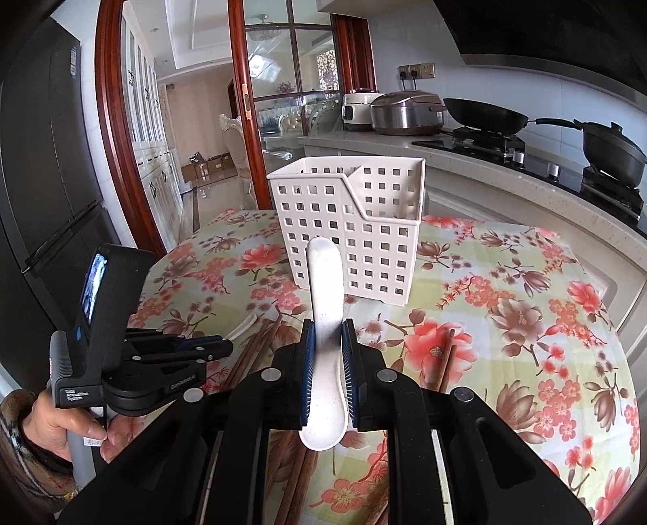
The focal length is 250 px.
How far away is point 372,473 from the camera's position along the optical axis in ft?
0.439

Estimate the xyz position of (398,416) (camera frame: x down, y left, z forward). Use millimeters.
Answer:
(41, -20, 58)

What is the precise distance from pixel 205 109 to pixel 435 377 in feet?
20.316

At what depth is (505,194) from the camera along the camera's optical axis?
43.2cm

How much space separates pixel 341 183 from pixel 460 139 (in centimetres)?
73.3

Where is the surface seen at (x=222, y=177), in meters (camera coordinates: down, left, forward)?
(-1.813, 2.080, 4.536)

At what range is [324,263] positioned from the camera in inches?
4.63

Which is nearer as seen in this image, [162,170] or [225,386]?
[225,386]

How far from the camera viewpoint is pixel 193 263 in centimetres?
40.9

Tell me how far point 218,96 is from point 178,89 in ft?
3.299

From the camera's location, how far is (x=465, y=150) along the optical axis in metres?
0.607

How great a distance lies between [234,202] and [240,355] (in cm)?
319.8

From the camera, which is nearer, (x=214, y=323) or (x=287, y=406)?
(x=287, y=406)

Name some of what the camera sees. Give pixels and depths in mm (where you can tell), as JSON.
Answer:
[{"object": "dark fridge", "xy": [45, 162]}, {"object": "wok", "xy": [485, 115], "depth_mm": 519}, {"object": "wood-framed glass door", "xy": [283, 81]}, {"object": "black pot", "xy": [611, 154]}, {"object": "basket", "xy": [352, 226], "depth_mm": 239}]

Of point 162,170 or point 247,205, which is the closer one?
point 162,170

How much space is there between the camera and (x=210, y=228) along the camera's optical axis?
20.91 inches

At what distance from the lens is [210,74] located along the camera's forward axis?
369.5 centimetres

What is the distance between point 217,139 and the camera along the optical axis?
191.43 inches
